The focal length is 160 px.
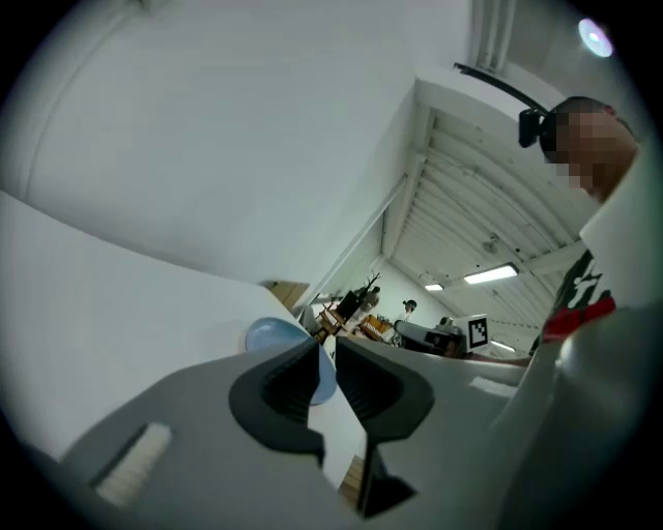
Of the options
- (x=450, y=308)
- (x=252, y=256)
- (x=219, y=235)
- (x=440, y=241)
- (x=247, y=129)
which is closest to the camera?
(x=247, y=129)

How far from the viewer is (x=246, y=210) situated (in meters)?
0.544

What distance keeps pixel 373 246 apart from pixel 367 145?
7.808 feet

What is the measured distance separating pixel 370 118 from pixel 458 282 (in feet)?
12.308

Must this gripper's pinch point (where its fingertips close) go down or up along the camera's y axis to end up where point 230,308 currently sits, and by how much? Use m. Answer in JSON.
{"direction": "down", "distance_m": 0.079}

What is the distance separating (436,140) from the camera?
1.102m

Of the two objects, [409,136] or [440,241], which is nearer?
[409,136]

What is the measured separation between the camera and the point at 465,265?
2.328 m

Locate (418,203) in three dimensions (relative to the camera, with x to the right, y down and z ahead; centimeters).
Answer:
(137.8, -89.4, 211.5)

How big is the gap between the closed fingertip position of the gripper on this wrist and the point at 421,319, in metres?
4.780

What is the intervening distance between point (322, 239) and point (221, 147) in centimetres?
87.5

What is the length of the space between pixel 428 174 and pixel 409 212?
3.196 ft

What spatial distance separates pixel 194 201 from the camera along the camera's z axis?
1.223 feet

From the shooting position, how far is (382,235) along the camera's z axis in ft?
10.968

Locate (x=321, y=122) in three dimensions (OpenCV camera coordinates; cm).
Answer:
(-2.4, -56.8, 51.2)

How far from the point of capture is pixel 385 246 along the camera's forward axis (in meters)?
3.849

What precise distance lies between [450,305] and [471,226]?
10.901 ft

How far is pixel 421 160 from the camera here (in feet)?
4.182

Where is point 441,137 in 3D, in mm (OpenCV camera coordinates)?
(1070, -1172, 1034)

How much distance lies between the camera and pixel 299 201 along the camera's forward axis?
2.406 ft

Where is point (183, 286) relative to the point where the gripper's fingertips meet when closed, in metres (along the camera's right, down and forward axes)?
(-0.370, 0.008, 0.199)

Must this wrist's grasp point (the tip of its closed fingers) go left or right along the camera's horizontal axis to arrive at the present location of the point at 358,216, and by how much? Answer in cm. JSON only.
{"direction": "right", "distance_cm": 28.2}

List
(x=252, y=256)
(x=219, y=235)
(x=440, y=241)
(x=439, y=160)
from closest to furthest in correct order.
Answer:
1. (x=219, y=235)
2. (x=252, y=256)
3. (x=439, y=160)
4. (x=440, y=241)

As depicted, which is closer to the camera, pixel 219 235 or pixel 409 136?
pixel 219 235

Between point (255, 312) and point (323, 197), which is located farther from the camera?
point (323, 197)

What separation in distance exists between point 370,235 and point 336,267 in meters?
1.079

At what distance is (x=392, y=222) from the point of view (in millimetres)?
2671
